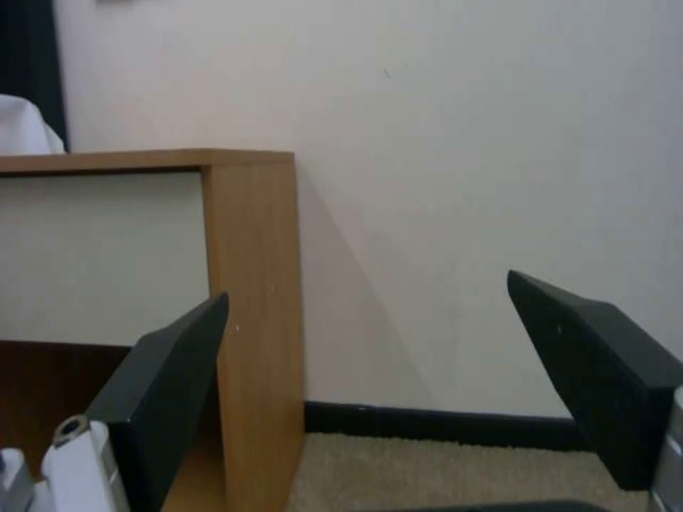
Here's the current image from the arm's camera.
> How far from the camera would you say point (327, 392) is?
28.7 in
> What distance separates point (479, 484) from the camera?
23.6 in
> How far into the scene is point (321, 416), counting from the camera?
28.8 in
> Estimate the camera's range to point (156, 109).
27.2 in
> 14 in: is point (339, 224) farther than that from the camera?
Yep
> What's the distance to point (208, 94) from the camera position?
26.4 in
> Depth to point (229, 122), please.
26.5 in
